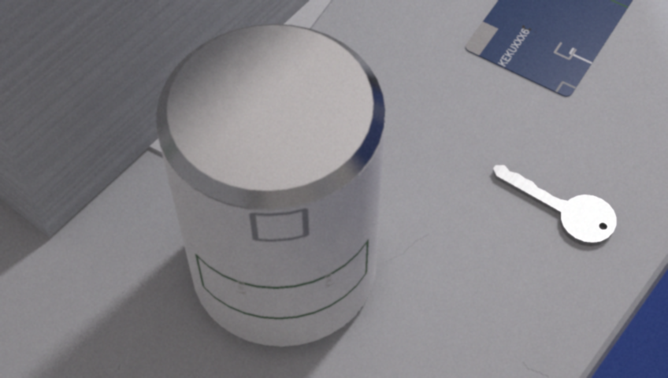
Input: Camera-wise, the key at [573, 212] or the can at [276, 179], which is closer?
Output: The can.
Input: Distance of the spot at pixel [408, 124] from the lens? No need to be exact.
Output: About 48 centimetres from the camera.
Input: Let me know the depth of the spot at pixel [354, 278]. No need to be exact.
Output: It's 40 centimetres away.
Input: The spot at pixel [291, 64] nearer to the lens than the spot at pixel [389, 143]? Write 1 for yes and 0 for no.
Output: 1
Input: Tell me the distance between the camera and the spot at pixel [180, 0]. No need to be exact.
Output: I'd estimate 43 centimetres.
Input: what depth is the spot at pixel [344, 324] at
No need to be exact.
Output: Close to 42 centimetres.
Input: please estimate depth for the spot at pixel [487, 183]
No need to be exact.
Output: Close to 46 centimetres.
